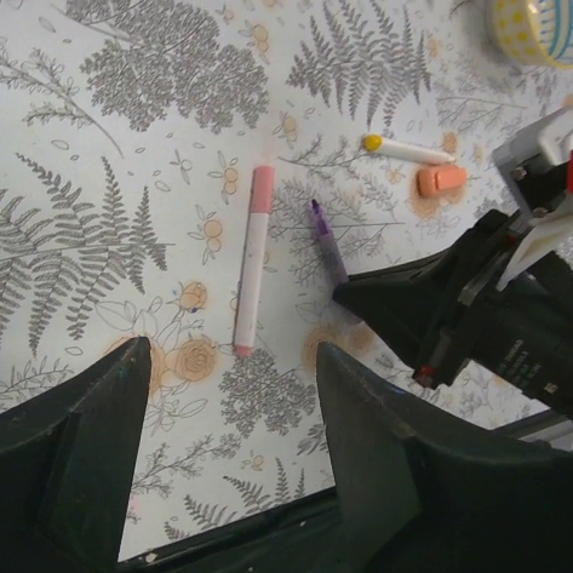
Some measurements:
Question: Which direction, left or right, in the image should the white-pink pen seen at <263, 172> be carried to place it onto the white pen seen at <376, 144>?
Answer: right

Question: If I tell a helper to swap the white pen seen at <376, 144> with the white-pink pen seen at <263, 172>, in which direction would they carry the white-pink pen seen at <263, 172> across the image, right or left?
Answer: right

